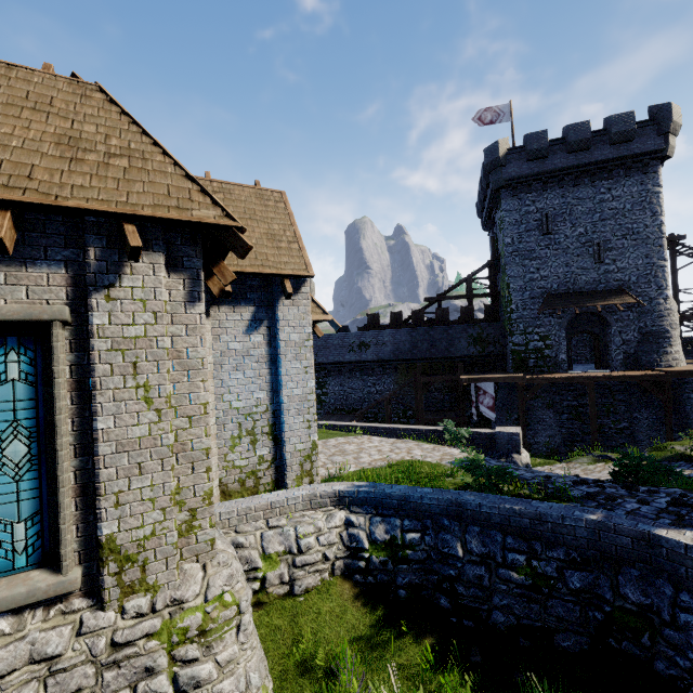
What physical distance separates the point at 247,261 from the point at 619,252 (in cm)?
2633

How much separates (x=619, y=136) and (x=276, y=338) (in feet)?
91.4

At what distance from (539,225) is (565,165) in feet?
13.9

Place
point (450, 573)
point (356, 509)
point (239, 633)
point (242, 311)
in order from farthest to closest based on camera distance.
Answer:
point (242, 311)
point (356, 509)
point (450, 573)
point (239, 633)

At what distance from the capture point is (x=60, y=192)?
470 centimetres

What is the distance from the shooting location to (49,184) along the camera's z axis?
15.5 ft

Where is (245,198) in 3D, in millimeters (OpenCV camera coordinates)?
(-3020, -4409, 10336)

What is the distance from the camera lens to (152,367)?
525cm

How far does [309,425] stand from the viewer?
955 cm

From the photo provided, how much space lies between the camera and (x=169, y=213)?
5188 millimetres

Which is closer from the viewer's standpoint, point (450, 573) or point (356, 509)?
point (450, 573)

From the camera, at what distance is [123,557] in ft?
16.4

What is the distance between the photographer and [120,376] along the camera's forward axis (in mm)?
5062

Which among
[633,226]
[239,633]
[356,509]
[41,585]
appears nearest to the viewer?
[41,585]

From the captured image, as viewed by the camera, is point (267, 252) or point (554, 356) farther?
point (554, 356)

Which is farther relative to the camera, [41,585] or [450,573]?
[450,573]

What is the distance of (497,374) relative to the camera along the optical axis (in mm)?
25266

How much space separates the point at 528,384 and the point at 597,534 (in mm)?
20995

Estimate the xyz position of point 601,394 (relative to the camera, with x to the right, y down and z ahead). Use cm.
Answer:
(1746, 330, 2372)

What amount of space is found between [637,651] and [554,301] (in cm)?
2317

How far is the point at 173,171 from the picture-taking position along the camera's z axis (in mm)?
5887

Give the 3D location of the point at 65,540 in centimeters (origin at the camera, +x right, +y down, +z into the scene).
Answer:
(-387, 268, 477)

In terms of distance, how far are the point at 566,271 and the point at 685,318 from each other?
842 cm
